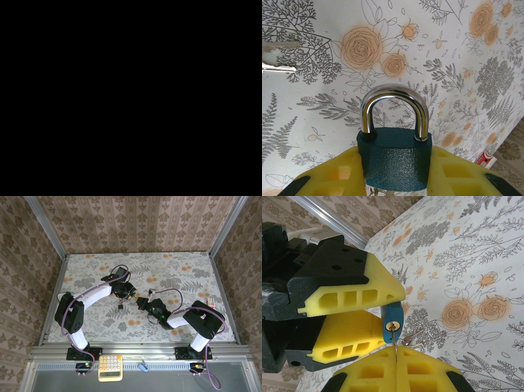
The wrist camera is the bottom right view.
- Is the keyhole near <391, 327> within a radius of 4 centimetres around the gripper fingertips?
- yep
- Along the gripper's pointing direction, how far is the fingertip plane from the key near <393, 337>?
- For the fingertips to be even with the key near <393, 337>, the arm must advance 0.022 metres.
